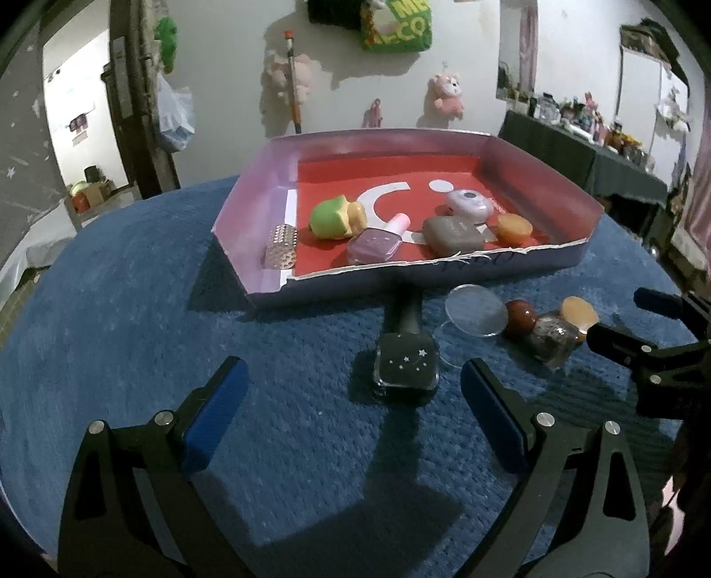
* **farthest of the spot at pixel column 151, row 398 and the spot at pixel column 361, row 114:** The spot at pixel column 361, row 114.
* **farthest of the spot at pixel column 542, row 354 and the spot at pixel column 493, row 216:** The spot at pixel column 493, row 216.
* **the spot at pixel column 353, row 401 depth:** 13.7 centimeters.
